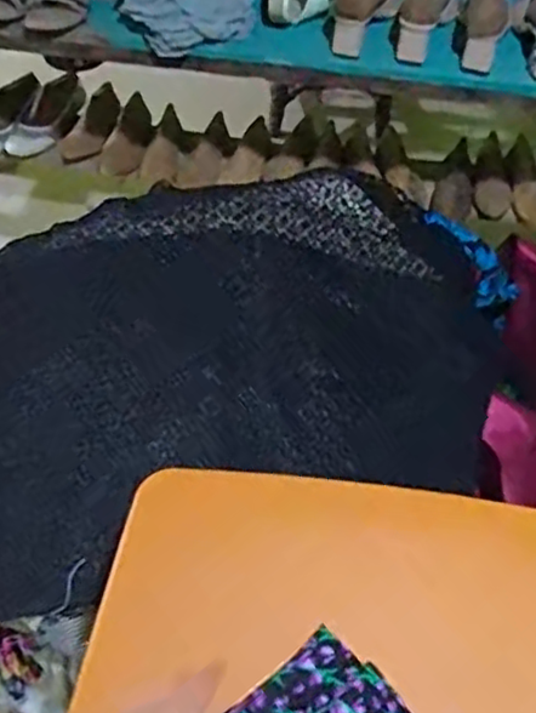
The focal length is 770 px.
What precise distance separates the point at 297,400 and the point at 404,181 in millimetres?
860

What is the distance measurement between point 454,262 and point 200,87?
0.794m

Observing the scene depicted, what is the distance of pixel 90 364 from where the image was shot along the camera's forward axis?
841 mm

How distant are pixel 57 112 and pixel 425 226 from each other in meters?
0.954

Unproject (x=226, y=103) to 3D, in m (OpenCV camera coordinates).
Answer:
(-0.090, -0.543, 1.628)

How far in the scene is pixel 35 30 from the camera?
121.4 cm

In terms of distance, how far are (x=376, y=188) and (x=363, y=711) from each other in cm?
71.1

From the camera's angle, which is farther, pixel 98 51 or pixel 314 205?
pixel 98 51

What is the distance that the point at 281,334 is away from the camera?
0.824m

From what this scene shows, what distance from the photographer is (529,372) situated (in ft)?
4.213

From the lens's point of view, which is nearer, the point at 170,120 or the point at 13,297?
the point at 13,297

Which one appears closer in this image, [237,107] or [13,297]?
[13,297]

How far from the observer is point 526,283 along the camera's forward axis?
124.5 centimetres

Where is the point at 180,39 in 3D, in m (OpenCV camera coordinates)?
(-0.139, -0.501, 1.196)

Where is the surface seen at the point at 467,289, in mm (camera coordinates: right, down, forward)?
(294, -99, 1117)

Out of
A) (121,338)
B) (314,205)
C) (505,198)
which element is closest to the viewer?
(121,338)

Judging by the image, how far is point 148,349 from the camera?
82.7 centimetres

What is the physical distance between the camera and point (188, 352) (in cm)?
81.0

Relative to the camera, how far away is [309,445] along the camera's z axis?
78.5 cm

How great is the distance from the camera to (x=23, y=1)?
1227mm

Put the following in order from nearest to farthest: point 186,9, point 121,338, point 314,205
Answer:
1. point 121,338
2. point 314,205
3. point 186,9

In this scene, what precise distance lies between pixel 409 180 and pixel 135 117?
1.974ft

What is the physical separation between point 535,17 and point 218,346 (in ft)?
2.637
